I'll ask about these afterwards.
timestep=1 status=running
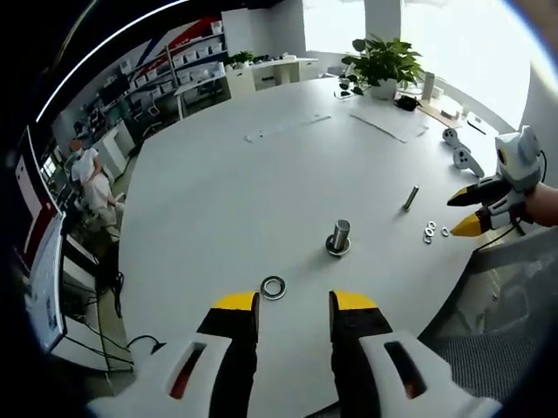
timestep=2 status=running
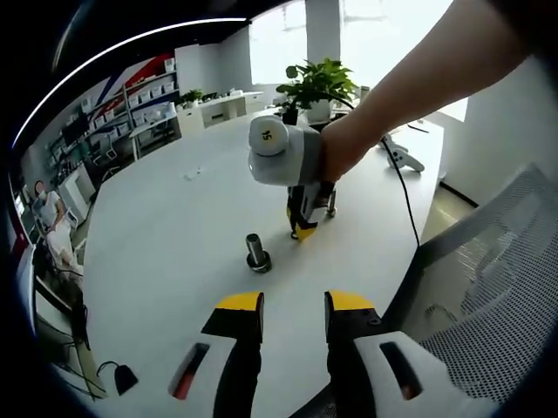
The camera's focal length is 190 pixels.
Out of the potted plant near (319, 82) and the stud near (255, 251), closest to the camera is the stud.
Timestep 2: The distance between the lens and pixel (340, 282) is 0.25 m.
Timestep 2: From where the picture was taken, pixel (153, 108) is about 3.44 m away.
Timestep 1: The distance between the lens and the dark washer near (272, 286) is 0.25 m.
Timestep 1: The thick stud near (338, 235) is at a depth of 0.23 m.
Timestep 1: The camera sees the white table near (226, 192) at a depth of 0.38 m.
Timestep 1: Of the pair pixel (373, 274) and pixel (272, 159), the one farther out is pixel (272, 159).
